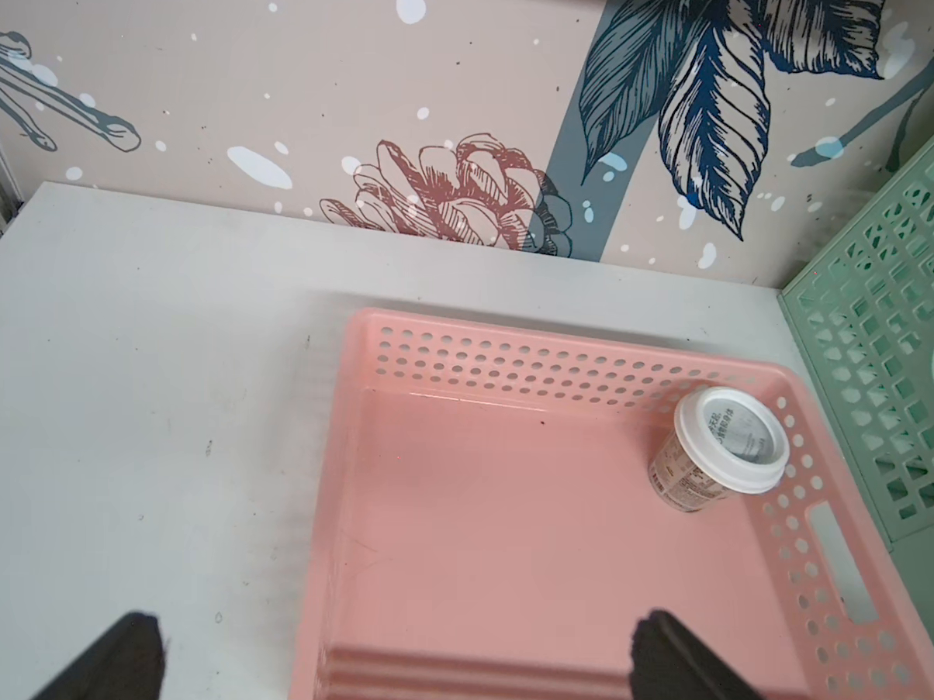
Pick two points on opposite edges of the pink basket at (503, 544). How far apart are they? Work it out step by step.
Real size ≈ 33.2 cm
Opposite edges: (313, 549), (907, 597)
Apparent size = √((907 - 313)² + (597 - 549)²) = 596 px
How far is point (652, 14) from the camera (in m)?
0.42
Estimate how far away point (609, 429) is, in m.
0.44
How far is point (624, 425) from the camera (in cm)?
44.1
